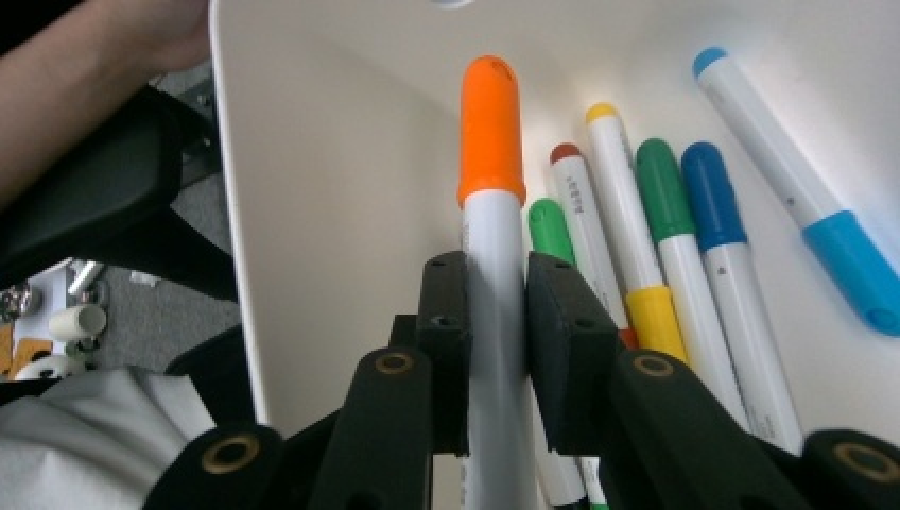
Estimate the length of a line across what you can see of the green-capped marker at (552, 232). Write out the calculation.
Actual span ≈ 1.6 cm
Endpoints: (531, 238), (566, 229)
Span in the image = sqrt((566 - 531)^2 + (238 - 229)^2) = 36 px
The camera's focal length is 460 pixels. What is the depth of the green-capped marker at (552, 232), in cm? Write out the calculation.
Distance = focal length * actual span / span in the image = 460 * 1.6 / 36 = 20.4 cm
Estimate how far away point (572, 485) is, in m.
0.179
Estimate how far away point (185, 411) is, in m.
0.355
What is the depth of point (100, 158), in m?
0.297
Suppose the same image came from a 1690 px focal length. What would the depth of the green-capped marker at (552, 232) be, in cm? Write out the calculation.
Distance = focal length * actual span / span in the image = 1690 * 1.6 / 36 = 75.1 cm
